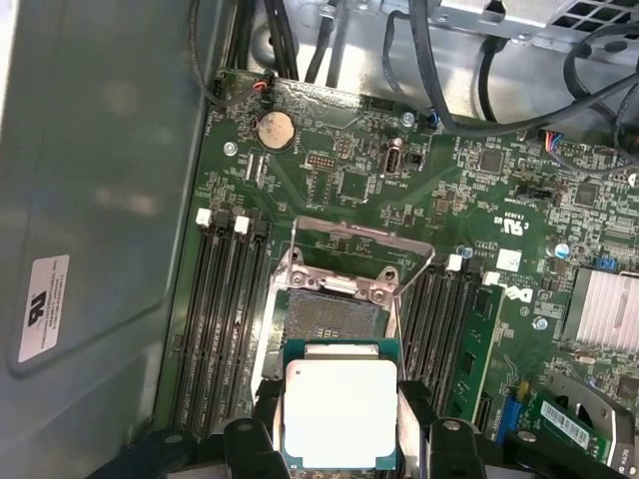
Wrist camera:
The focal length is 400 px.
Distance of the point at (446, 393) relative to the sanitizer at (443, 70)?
Not visible.

Pick the nearer of the point at (40, 37) and the open socket at (333, 317).
The point at (40, 37).

The point at (17, 159) is how far from the camera?
0.088 metres.

